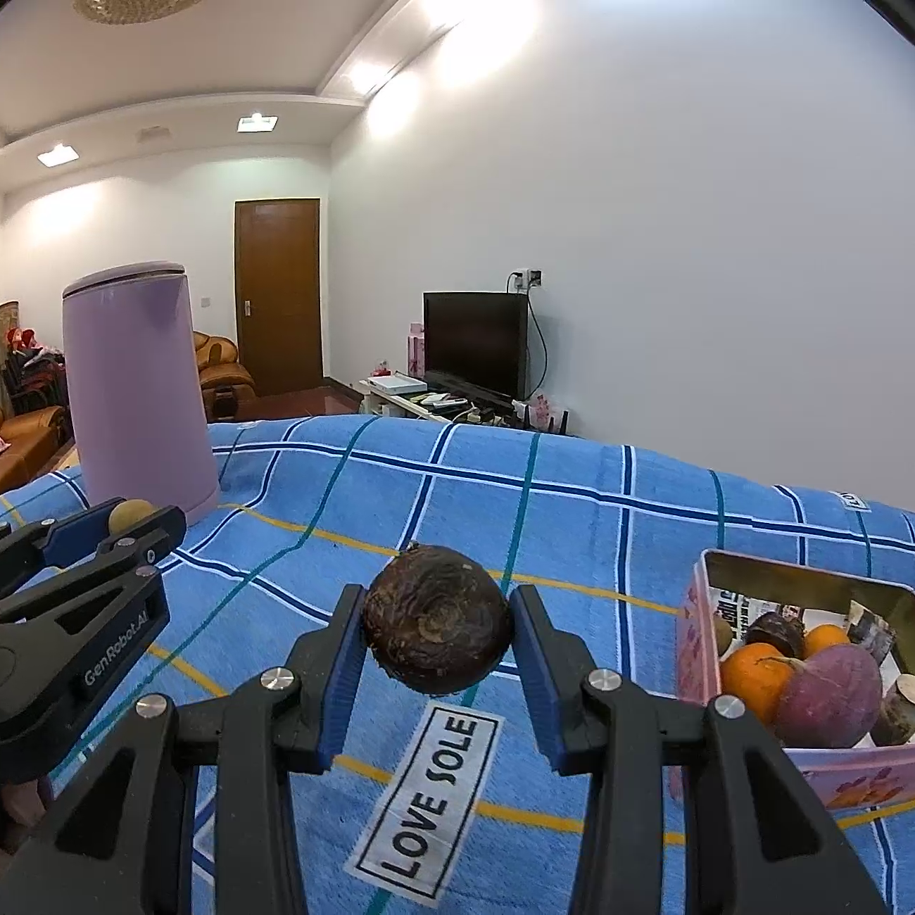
To grasp the dark brown wrinkled fruit at (437, 620), what opening width is needed? -> 39 mm
Can you tell me whether the pink tin box at (699, 655) or the dark brown wrinkled fruit at (437, 620) is closer to the camera? -> the dark brown wrinkled fruit
Calculate the distance from the tan fruit at (127, 518) to the pink tin box at (699, 655). -> 269 mm
